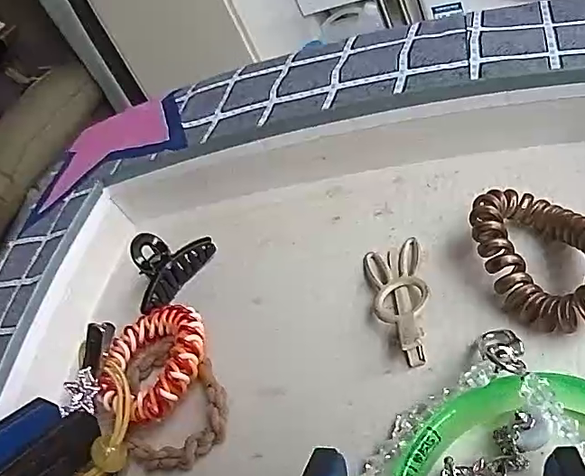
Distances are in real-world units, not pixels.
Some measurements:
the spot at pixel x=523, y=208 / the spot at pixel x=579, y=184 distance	1.3 in.
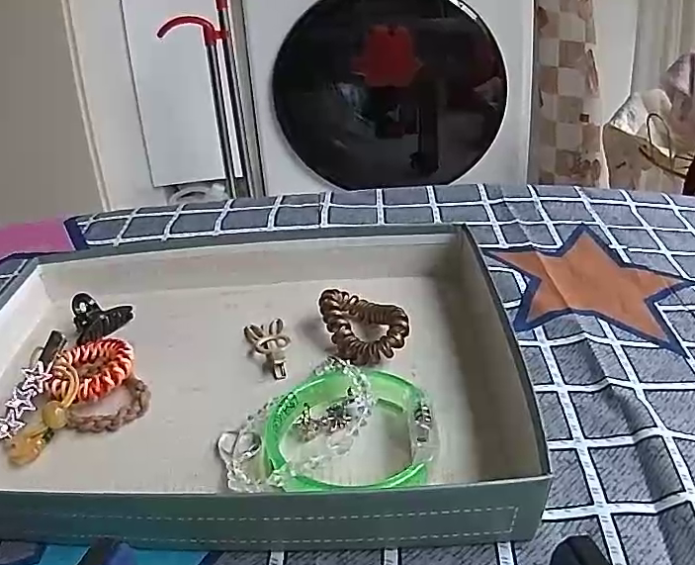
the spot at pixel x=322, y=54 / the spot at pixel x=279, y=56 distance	3.5 in.
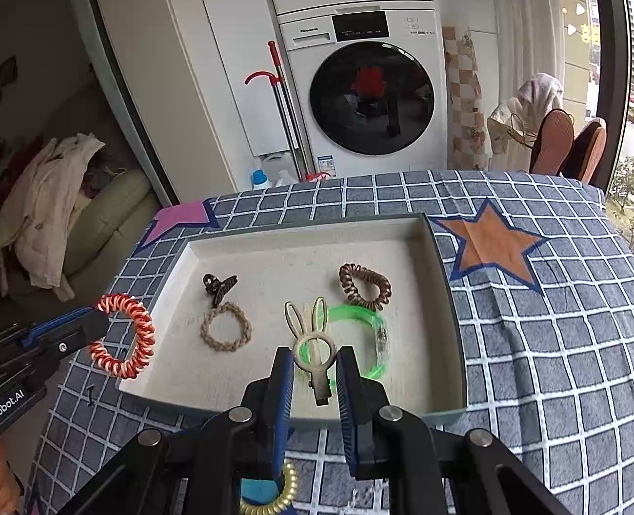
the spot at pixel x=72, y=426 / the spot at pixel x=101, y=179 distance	41.7 in.
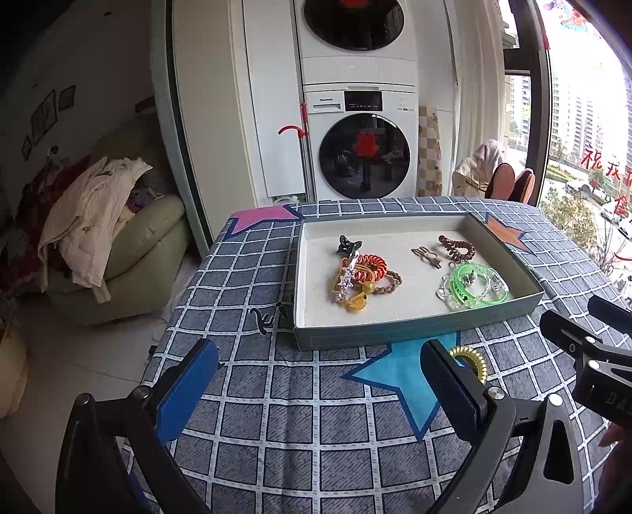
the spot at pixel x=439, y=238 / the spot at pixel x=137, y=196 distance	45.5 in.
